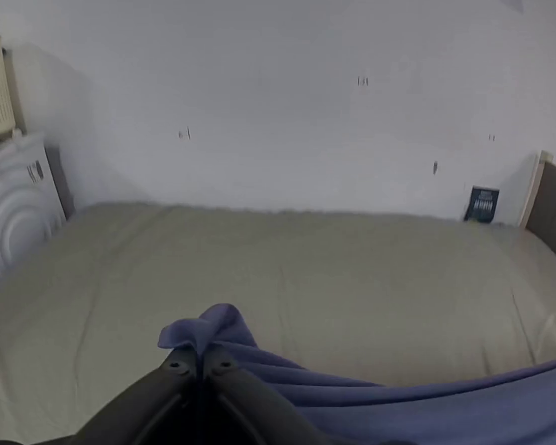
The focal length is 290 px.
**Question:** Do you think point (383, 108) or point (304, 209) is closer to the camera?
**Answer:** Point (383, 108)

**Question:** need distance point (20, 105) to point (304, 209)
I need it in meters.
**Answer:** Around 1.384 m

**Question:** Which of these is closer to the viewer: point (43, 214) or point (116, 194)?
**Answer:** Point (43, 214)

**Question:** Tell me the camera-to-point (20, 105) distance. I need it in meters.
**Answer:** Around 0.862 m

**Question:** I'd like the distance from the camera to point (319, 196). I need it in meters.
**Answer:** Around 1.116 m

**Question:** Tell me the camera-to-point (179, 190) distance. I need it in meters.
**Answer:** Around 1.107 m

